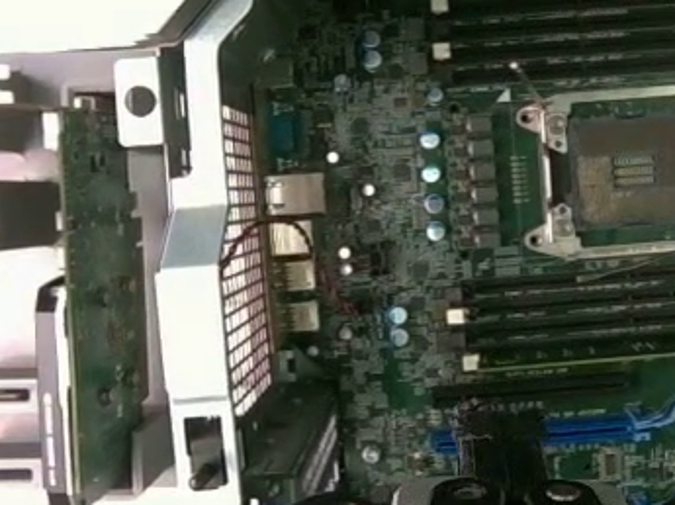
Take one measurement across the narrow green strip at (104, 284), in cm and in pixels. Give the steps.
Actual size: about 15.9 cm
Endpoints: (100, 109), (109, 493)
Size in the image = sqrt((109 - 100)^2 + (493 - 109)^2) = 384 px
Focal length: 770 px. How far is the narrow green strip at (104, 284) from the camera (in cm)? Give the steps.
Depth = focal length * actual size / size in the image = 770 * 15.9 / 384 = 31.9 cm
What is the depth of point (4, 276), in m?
0.363
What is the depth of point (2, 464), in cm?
34.0
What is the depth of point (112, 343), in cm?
31.8
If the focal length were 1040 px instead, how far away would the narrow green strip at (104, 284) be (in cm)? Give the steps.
Depth = focal length * actual size / size in the image = 1040 * 15.9 / 384 = 43.1 cm
